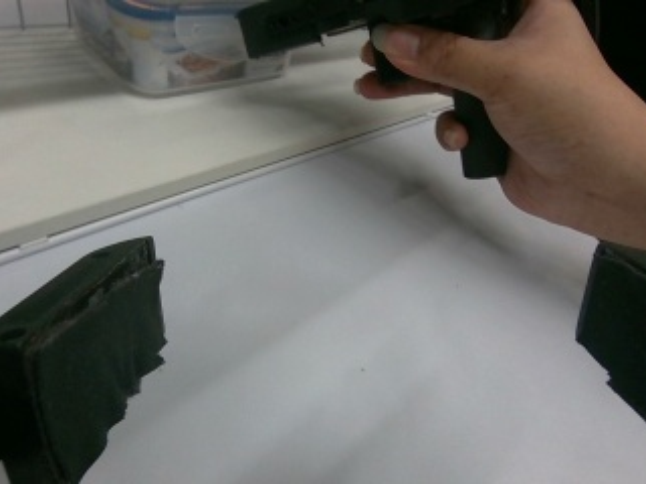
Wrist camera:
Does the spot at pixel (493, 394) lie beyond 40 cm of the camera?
no
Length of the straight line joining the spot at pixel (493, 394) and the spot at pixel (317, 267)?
about 9.2 cm
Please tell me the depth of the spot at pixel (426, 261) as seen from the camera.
about 22.7 cm
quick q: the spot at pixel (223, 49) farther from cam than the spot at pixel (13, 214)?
yes
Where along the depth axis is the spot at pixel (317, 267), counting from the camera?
about 20.4 cm
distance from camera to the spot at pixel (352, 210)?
about 24.1 cm
